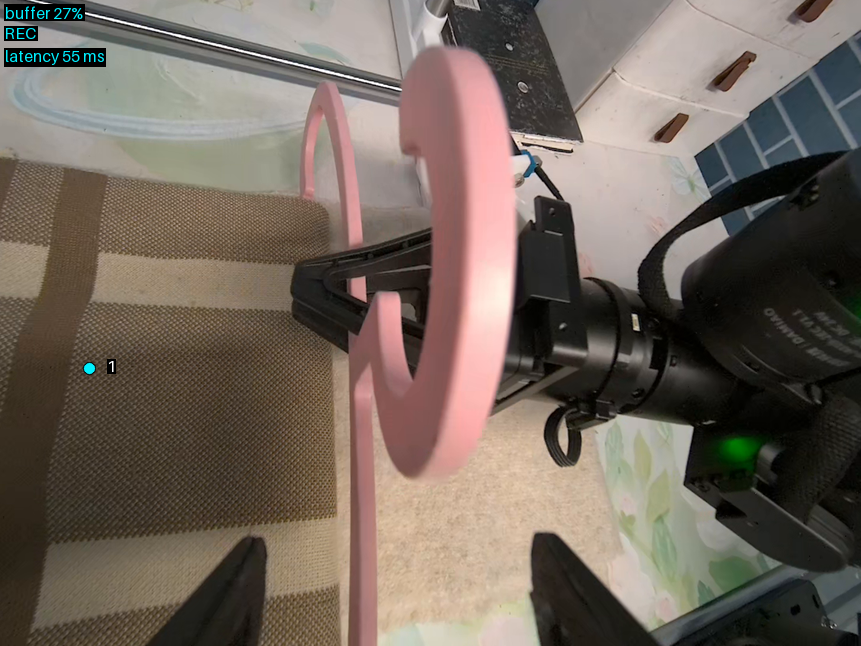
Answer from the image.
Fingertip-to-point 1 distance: 19.6 cm.
